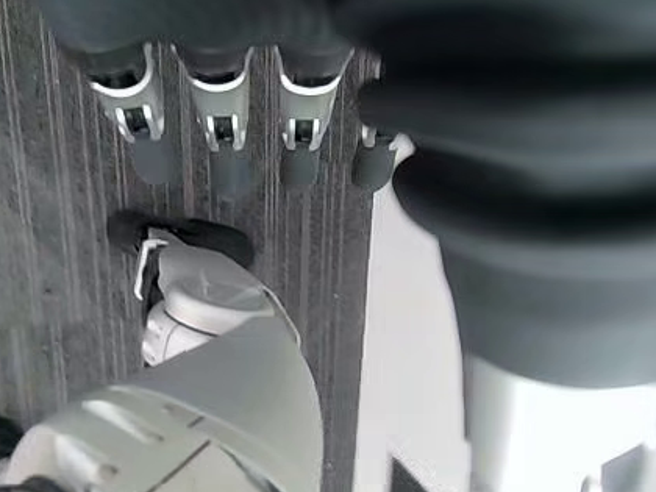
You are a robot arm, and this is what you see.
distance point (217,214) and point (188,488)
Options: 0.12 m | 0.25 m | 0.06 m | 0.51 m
0.51 m
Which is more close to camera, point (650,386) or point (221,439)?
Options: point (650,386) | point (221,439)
point (650,386)
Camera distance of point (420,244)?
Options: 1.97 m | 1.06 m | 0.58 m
0.58 m
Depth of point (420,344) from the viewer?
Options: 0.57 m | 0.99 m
0.57 m
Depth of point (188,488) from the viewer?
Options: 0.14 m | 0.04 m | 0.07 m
0.14 m
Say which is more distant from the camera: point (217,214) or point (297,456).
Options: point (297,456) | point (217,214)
point (217,214)
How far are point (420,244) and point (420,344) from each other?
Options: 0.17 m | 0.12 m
0.12 m
